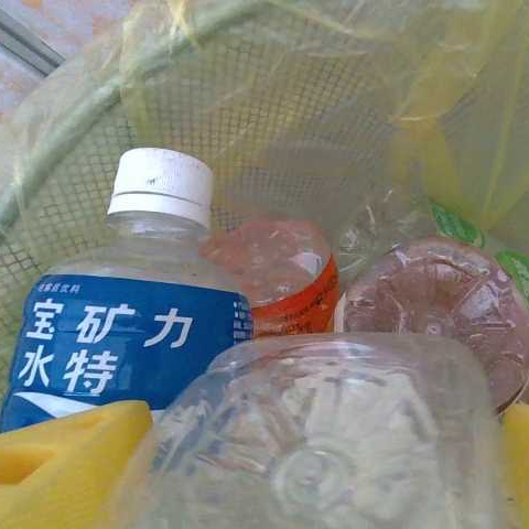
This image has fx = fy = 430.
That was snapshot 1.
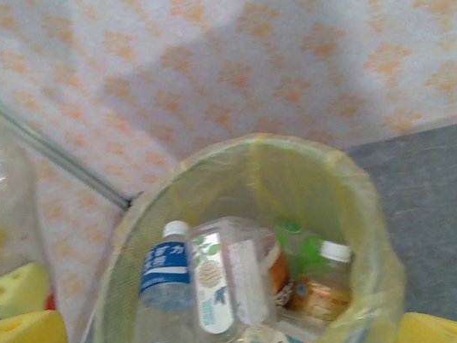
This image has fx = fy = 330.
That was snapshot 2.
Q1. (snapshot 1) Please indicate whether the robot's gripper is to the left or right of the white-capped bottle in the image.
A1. Right.

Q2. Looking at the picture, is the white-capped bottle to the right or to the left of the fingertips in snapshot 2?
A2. Left.

